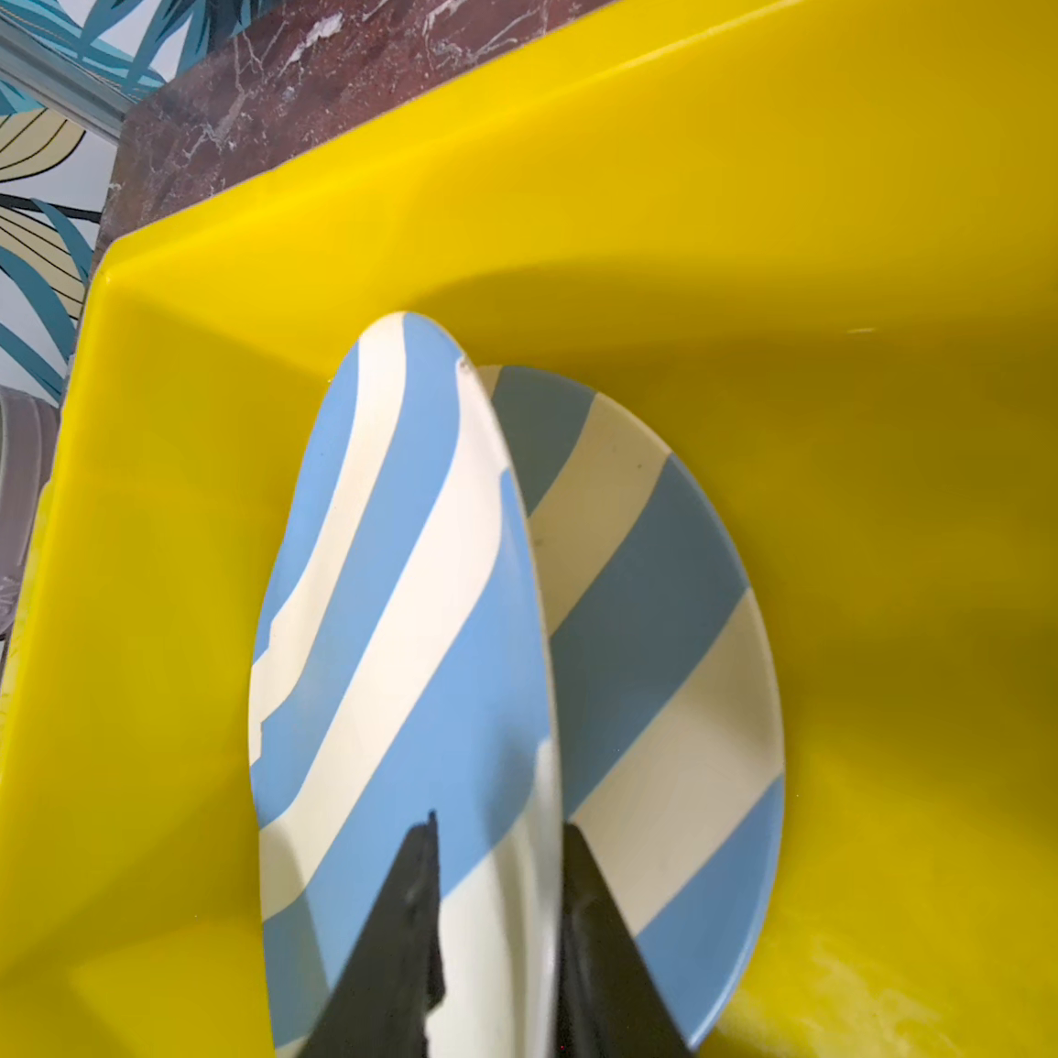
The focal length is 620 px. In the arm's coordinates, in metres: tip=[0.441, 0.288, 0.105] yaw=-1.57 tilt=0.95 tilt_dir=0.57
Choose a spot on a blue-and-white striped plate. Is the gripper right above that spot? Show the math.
Blue-and-white striped plate: pixel (670, 711)
Where the gripper would land: (492, 848)
Offset right in the image: about 0.005 m
Offset up in the image: about 0.017 m
Image right, in the arm's axes = (cos(yaw), sin(yaw)) = (cos(-1.57), sin(-1.57)) = (0.001, -1.000)
Image up, in the arm's axes = (-sin(yaw), cos(yaw)) = (1.000, 0.001)
Move = offset right * image right + offset up * image up = 0.005 * (0.001, -1.000) + 0.017 * (1.000, 0.001) = (0.017, -0.005) m
New position = tip + move = (0.441, 0.288) + (0.017, -0.005) = (0.458, 0.283) m
Length of the move = sqrt(0.017^2 + (-0.005)^2) = 0.018 m
Lined up (within 0.02 m)? 0.018 < 0.02, so yes
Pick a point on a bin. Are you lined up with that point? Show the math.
Bin: pixel (944, 230)
Where the gripper would land: (492, 848)
Offset right in the image: about 0.074 m
Offset up in the image: about 0.095 m
Image right, in the arm's axes = (cos(yaw), sin(yaw)) = (cos(-1.57), sin(-1.57)) = (0.001, -1.000)
Image up, in the arm's axes = (-sin(yaw), cos(yaw)) = (1.000, 0.001)
Move = offset right * image right + offset up * image up = 0.074 * (0.001, -1.000) + 0.095 * (1.000, 0.001) = (0.095, -0.074) m
New position = tip + move = (0.441, 0.288) + (0.095, -0.074) = (0.536, 0.214) m
Length of the move = sqrt(0.095^2 + (-0.074)^2) = 0.120 m
Lined up (within 0.02 m)? 0.120 >= 0.02, so no
